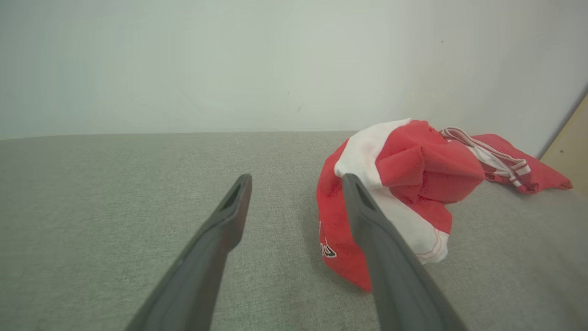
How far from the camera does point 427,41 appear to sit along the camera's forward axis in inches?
22.52

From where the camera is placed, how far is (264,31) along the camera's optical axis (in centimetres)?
46.4

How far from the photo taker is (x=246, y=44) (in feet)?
1.538

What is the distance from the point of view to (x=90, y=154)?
0.284 m

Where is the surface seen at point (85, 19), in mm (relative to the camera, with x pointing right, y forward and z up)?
(-376, 374, 282)

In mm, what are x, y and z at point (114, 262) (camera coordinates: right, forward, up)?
(-139, 167, -67)

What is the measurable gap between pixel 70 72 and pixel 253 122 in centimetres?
37.3

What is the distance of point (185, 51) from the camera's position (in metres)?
0.444

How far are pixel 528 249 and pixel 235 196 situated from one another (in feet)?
1.116

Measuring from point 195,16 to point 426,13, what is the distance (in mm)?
543

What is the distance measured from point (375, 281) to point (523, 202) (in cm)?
39.7

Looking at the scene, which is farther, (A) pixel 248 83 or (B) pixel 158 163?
(A) pixel 248 83

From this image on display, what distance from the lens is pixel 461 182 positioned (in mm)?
176

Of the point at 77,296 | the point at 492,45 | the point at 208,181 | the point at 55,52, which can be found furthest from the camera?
the point at 492,45

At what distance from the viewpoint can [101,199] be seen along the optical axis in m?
0.216

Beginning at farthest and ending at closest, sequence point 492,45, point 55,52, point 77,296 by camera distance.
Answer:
point 492,45, point 55,52, point 77,296

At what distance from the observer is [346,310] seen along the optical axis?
6.47 inches

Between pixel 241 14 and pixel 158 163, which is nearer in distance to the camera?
pixel 158 163

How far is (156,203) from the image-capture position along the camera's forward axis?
220mm

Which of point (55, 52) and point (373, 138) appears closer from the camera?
point (373, 138)

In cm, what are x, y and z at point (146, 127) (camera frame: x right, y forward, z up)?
(-33.4, 49.9, 11.0)

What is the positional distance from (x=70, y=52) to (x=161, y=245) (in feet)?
1.554

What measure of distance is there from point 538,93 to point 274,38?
1031 mm
